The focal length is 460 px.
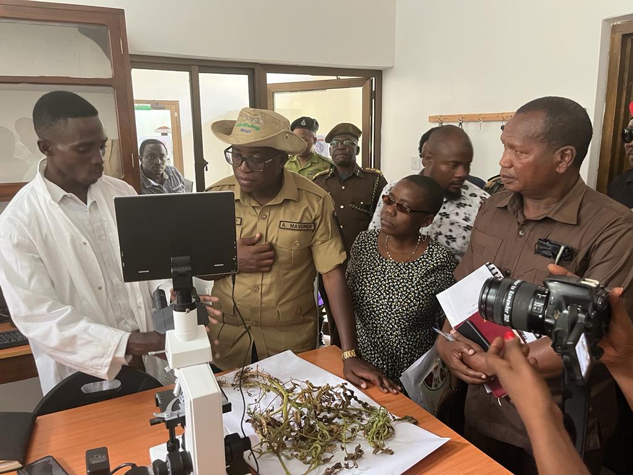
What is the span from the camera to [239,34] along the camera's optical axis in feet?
10.4

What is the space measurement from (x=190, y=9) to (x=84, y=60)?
2.99ft

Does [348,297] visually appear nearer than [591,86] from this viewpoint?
Yes

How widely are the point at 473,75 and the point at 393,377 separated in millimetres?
2293

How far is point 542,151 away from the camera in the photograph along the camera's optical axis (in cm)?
130

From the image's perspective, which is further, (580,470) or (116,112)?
(116,112)

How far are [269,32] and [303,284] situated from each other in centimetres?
226

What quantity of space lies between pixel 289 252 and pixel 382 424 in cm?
73

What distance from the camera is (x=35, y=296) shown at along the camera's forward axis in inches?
50.3

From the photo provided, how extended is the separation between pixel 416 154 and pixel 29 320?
308 centimetres

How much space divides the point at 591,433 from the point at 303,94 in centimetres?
312

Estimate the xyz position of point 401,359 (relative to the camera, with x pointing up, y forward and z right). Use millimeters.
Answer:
(-458, 1722, 319)

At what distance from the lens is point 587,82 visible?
8.11ft

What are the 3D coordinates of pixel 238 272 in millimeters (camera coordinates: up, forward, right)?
(-126, 1656, -280)

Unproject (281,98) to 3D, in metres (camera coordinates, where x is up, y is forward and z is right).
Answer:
(1.11, 3.66, -0.28)

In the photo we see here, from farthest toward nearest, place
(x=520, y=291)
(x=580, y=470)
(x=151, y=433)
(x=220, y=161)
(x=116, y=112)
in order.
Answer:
(x=220, y=161) → (x=116, y=112) → (x=151, y=433) → (x=520, y=291) → (x=580, y=470)

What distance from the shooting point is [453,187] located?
223 cm

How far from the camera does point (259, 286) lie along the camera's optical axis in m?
1.64

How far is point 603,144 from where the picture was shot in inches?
97.7

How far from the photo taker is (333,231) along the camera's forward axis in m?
1.74

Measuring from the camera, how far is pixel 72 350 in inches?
50.1

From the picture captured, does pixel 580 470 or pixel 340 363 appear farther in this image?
pixel 340 363

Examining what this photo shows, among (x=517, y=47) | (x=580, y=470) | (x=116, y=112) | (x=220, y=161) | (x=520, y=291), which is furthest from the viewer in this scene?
(x=220, y=161)
